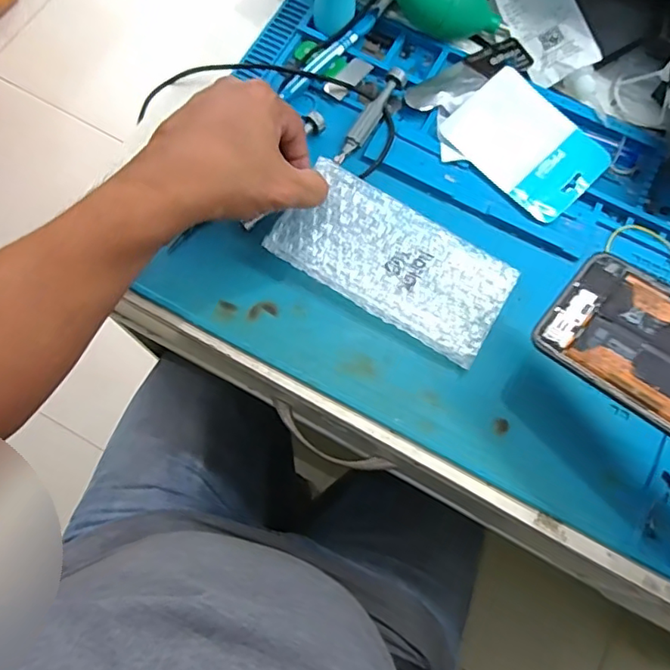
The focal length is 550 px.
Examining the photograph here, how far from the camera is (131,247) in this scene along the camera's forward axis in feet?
1.09

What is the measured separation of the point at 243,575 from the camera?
370 mm

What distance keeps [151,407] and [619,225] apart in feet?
1.60

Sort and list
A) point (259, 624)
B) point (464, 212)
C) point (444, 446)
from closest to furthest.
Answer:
point (259, 624), point (444, 446), point (464, 212)

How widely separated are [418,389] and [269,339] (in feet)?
0.38

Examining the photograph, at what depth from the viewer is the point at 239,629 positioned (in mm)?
316

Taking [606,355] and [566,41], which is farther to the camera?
[566,41]

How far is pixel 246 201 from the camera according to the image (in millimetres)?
347

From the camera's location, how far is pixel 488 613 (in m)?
1.13

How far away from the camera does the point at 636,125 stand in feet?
1.50

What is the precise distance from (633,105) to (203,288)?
1.320 feet

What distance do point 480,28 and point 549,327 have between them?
0.29 m

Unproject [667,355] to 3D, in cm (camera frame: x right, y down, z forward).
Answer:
(19.7, 1.2, 32.5)

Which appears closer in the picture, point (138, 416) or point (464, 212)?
point (464, 212)

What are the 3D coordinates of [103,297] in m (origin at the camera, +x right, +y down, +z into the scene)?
(-0.147, -0.024, 0.348)

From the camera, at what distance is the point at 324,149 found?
17.97 inches

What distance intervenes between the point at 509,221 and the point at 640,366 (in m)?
0.15

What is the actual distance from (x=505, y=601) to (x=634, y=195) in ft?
3.13

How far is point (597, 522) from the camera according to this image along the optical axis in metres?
0.38

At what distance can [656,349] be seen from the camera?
0.33 meters

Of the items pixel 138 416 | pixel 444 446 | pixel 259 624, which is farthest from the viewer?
pixel 138 416

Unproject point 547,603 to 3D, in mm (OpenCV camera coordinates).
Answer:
(422, 533, 1093)

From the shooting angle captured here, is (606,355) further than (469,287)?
No
